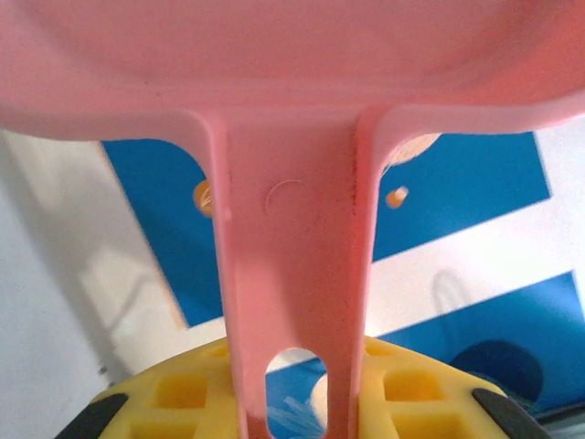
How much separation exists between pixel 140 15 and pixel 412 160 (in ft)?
1.663

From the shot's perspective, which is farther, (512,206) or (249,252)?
(512,206)

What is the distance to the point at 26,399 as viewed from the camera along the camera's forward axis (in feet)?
1.424

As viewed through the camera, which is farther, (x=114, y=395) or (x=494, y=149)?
(x=494, y=149)

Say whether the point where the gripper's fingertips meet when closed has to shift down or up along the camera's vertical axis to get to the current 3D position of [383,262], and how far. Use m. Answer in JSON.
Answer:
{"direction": "down", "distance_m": 0.033}

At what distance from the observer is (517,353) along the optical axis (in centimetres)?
58.9

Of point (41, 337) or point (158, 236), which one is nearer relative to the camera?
point (41, 337)

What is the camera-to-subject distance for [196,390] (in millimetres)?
69

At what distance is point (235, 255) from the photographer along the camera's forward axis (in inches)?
2.43

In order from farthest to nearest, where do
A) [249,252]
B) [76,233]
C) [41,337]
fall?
[76,233] → [41,337] → [249,252]

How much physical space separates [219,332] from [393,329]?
0.292 m

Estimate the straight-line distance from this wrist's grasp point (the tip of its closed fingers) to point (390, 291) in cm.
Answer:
51.5

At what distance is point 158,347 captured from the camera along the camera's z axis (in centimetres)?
62.6

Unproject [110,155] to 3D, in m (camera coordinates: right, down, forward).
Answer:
(-0.288, -0.099, 0.563)

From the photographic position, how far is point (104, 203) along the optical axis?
57.8 cm

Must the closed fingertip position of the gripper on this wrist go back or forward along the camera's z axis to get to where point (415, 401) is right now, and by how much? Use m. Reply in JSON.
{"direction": "back", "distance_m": 0.026}

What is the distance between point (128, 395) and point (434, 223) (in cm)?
54.9

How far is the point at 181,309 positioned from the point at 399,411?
598 millimetres

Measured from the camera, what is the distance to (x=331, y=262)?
0.207 ft

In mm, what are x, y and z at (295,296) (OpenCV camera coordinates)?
(0, 14, 65)

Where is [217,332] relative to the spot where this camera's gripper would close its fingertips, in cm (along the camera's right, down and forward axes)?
(-13.2, 15.9, 52.1)

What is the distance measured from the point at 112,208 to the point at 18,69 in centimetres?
56.6

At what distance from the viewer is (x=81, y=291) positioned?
0.603 metres

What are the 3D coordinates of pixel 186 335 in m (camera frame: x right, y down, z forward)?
(-0.183, 0.200, 0.618)

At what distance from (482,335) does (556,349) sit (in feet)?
0.410

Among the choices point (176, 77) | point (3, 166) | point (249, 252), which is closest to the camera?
point (249, 252)

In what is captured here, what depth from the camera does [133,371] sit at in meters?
0.637
